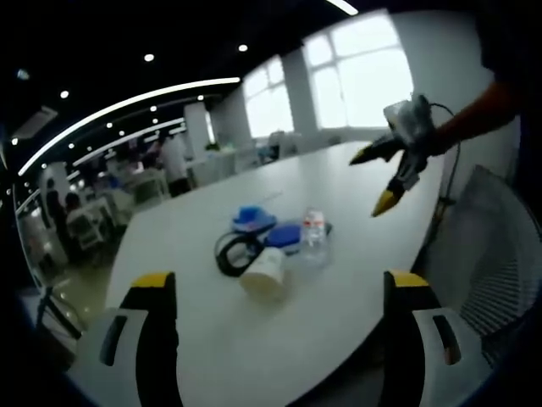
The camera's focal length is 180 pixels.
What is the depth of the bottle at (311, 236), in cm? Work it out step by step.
Real span ≈ 5.2 cm
Opposite edges: (301, 236), (326, 236)
Span in pixels = 326 - 301 = 25 px
Distance from the camera = focal length · real span / span in pixels = 180 · 5.2 / 25 = 37.4 cm
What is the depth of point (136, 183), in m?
1.660
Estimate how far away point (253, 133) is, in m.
4.652
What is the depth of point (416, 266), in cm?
25.2
